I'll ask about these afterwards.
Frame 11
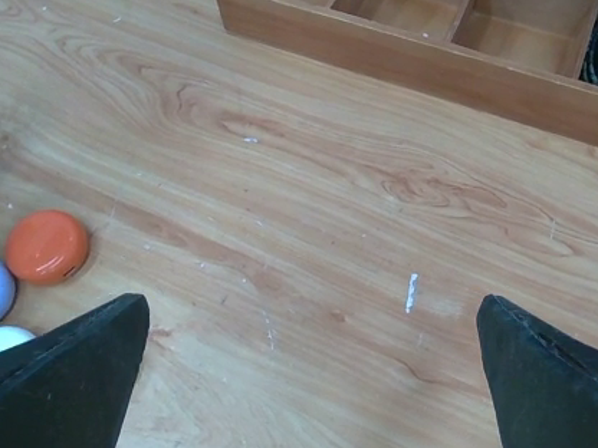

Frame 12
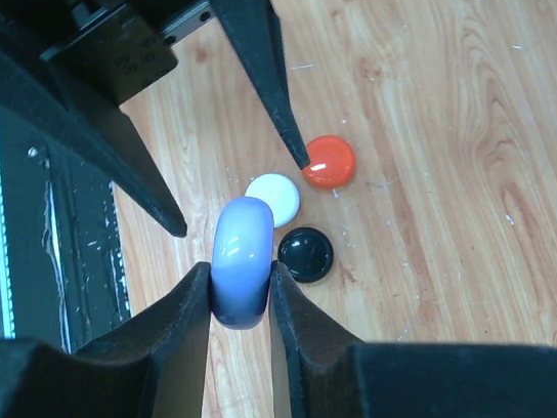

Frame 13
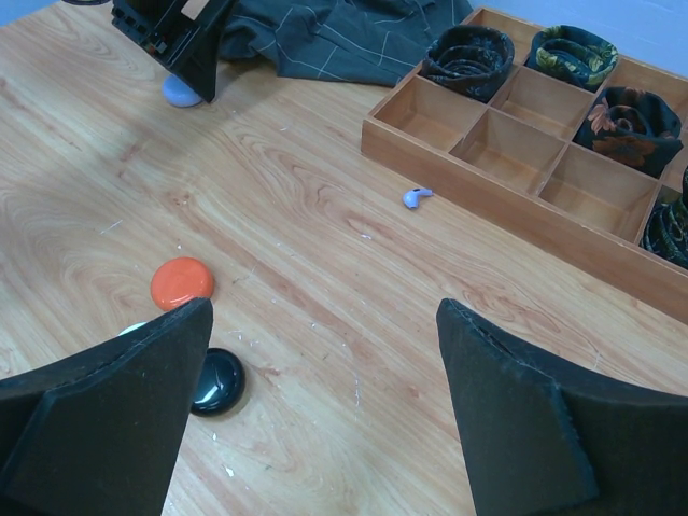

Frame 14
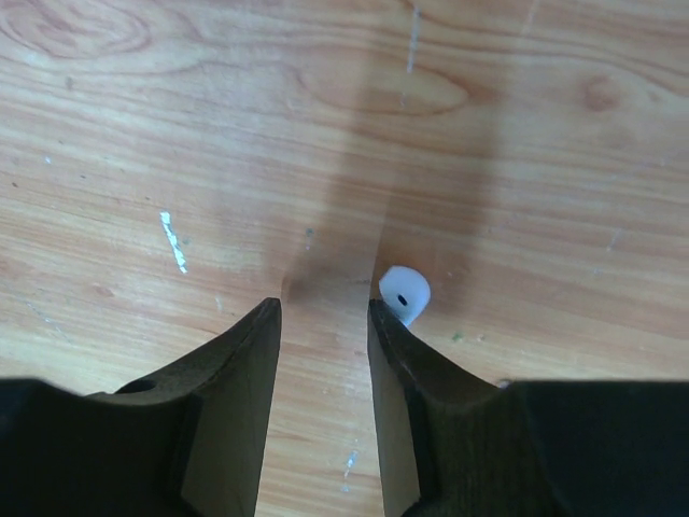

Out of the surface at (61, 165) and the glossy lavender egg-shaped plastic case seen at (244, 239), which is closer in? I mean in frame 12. The glossy lavender egg-shaped plastic case seen at (244, 239).
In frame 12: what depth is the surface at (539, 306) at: 339 mm.
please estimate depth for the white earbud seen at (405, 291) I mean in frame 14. 140 mm.
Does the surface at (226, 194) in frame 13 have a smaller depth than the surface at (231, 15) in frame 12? No.
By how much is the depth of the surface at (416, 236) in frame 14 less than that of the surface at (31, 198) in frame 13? 268 mm.
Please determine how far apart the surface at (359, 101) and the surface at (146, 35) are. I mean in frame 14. 59 mm.
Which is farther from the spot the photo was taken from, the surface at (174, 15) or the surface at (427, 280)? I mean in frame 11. The surface at (174, 15).
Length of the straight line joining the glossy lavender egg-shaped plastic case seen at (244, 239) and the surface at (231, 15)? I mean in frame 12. 77 mm.
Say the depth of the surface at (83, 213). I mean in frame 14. 149 mm.
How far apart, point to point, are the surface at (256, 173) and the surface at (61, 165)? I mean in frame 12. 201 mm.
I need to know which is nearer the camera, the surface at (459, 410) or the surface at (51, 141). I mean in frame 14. The surface at (459, 410).
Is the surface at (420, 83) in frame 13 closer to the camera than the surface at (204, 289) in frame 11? No.
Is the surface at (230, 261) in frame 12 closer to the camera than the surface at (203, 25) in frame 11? Yes.
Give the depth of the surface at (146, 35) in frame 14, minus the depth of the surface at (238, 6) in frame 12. -27 mm.
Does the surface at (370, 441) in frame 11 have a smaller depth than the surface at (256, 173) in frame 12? Yes.
